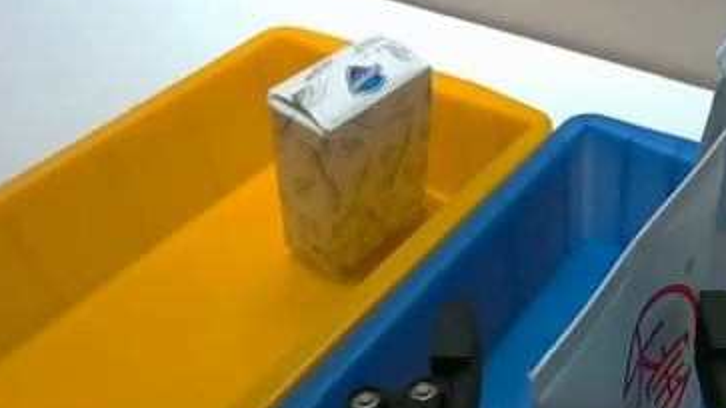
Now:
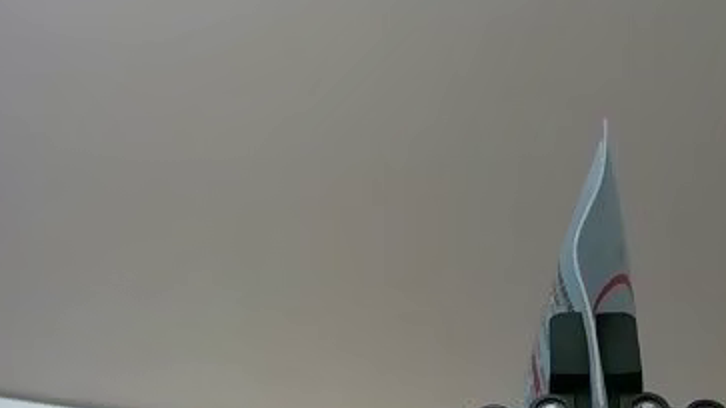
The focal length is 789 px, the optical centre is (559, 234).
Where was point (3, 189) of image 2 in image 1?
out of view
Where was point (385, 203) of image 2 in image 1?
out of view
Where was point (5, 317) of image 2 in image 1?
out of view
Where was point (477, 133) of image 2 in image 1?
out of view
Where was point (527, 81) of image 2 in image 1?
out of view
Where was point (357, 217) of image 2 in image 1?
out of view
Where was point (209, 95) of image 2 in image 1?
out of view
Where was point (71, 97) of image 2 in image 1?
out of view
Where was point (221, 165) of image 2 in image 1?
out of view
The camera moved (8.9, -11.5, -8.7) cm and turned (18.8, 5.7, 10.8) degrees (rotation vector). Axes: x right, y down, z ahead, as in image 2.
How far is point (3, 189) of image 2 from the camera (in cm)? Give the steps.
Match in image 1: out of view, so can't triangulate
Depth ≈ 61.7 cm
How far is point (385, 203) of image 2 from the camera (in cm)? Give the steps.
Match in image 1: out of view, so can't triangulate
Depth ≈ 51.2 cm
